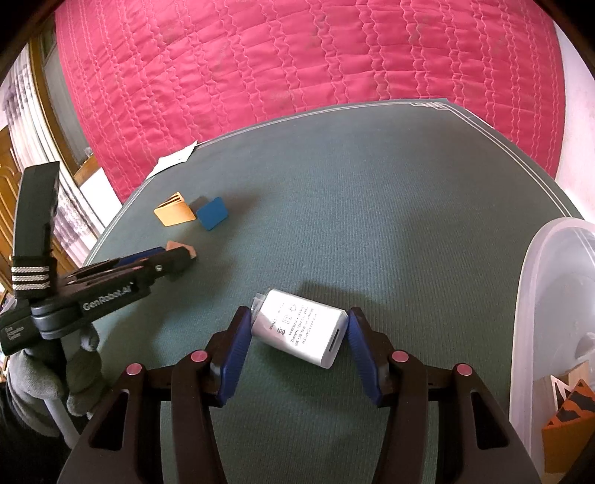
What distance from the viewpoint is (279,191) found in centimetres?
23.9

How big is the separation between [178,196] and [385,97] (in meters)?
0.479

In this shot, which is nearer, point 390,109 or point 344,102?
point 390,109

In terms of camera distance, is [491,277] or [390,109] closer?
[491,277]

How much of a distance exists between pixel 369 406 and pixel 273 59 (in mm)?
600

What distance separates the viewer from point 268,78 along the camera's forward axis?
1.379ft

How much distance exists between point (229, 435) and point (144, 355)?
0.100 metres

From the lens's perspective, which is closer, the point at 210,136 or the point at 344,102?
the point at 344,102

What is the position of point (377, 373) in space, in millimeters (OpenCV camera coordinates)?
(28, 43, 69)

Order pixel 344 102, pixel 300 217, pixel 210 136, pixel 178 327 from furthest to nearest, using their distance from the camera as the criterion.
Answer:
pixel 210 136
pixel 344 102
pixel 300 217
pixel 178 327

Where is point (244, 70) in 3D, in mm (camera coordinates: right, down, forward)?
(-126, -431, 407)

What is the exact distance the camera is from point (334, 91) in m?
0.426

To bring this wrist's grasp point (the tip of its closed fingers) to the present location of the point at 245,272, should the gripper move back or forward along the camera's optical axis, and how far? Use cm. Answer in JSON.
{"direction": "forward", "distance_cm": 4.3}

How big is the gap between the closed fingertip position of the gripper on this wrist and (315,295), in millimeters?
20

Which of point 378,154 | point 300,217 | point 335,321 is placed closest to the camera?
point 335,321

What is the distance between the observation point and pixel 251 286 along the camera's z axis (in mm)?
161

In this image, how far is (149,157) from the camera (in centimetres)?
59.5

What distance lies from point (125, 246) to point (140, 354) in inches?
7.95

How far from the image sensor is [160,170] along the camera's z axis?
0.479 metres

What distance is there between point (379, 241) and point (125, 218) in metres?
0.445

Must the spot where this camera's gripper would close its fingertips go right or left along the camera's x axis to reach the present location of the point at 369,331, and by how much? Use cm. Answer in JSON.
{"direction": "right", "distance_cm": 3.0}

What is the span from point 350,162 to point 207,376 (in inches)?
9.76

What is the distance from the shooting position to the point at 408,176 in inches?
7.88

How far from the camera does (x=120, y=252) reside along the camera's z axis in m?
0.264

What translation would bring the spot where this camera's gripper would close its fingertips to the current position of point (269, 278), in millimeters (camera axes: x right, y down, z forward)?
(-21, -17, 33)

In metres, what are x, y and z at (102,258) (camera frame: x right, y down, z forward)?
(-0.321, 0.011, 0.277)

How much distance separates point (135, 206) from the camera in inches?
14.87
